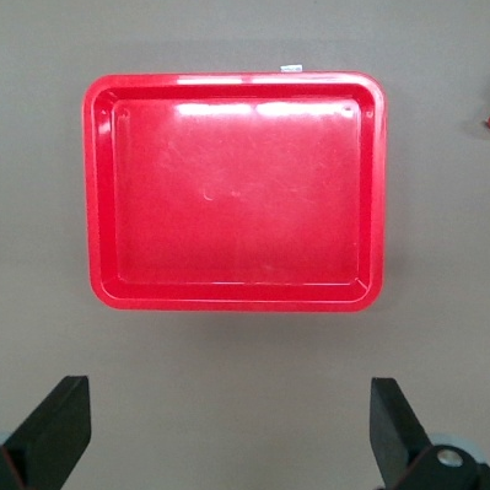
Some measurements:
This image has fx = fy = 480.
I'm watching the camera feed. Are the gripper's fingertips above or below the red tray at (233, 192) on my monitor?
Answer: below
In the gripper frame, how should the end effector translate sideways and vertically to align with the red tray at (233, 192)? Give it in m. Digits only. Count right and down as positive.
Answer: [-0.024, -0.045]
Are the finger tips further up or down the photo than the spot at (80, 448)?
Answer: up
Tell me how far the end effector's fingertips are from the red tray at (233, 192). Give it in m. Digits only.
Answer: 0.413
